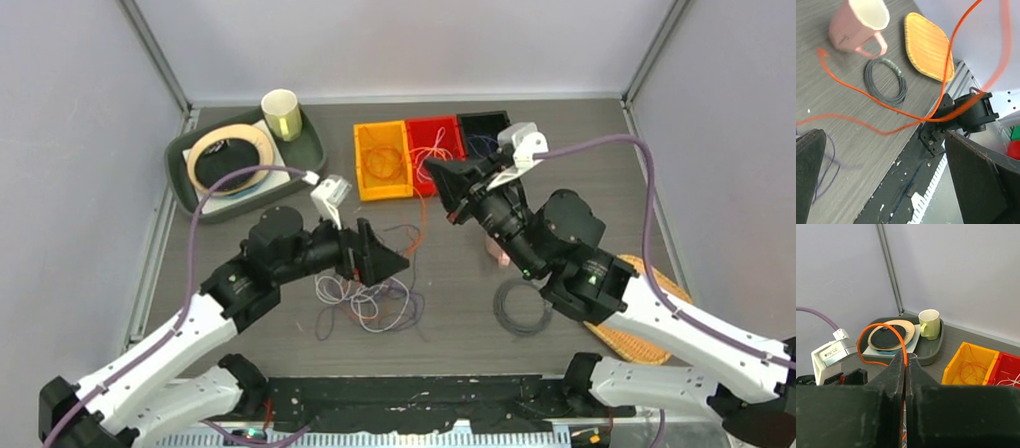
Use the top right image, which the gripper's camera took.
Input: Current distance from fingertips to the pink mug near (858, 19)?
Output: The pink mug near (858, 19) is 25.0 cm away.
